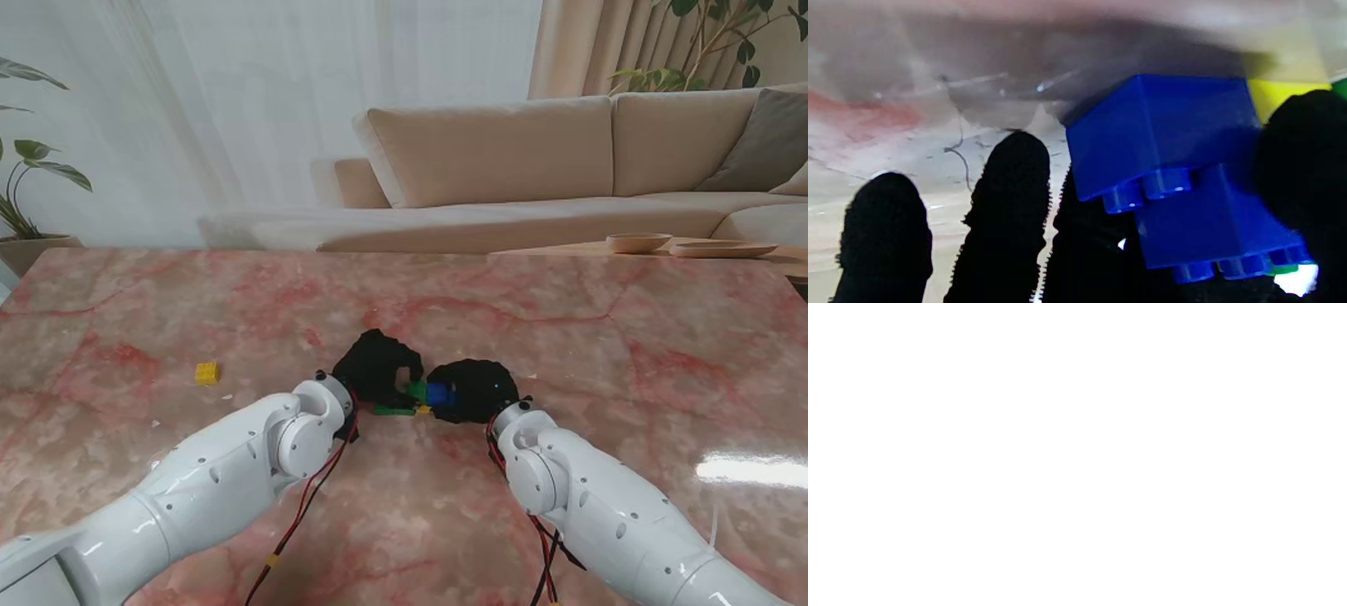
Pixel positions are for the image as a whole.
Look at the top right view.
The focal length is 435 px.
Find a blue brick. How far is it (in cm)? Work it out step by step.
Location: (1164, 127)
Opposite edges: (1139, 75), (1212, 276)
Span in pixels = √((1212 − 1139)² + (276 − 75)²) = 214 px
Real span ≈ 4.3 cm
Distance = focal length × real span / span in pixels = 435 × 4.3 / 214 = 8.7 cm
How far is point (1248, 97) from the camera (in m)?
0.091
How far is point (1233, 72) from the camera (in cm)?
8.7
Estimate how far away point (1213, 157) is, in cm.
8.2
